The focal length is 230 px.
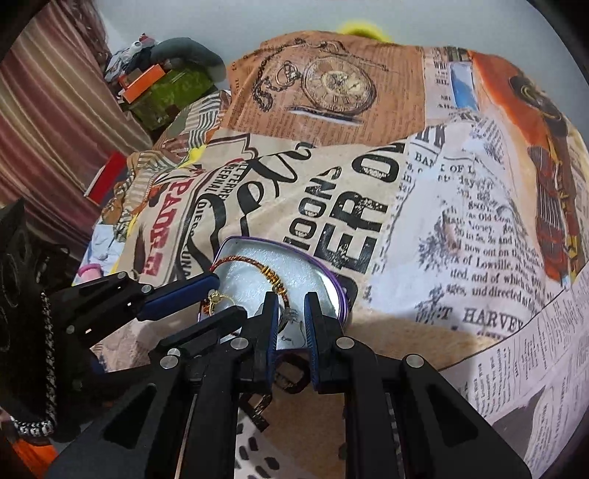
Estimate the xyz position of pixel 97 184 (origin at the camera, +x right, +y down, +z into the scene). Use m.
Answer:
(-0.908, -0.283, 0.781)

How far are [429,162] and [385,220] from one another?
0.266 ft

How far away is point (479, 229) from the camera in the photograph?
124mm

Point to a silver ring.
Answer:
[289,318]

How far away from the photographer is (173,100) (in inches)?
41.94

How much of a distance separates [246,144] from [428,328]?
366 mm

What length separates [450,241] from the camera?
0.132m

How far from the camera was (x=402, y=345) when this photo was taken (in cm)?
11.4

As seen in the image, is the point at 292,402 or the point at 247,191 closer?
the point at 292,402

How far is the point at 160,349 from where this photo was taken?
0.092m

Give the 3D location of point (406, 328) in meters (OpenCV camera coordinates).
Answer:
(0.074, 0.053, 0.121)

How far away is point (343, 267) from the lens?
6.21 inches

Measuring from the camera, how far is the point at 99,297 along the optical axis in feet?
0.360

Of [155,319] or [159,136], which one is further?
[159,136]

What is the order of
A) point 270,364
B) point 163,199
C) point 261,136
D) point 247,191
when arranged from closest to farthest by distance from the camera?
point 270,364, point 247,191, point 163,199, point 261,136

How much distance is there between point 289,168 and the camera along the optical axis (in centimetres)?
25.1

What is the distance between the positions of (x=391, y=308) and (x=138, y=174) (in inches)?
35.24
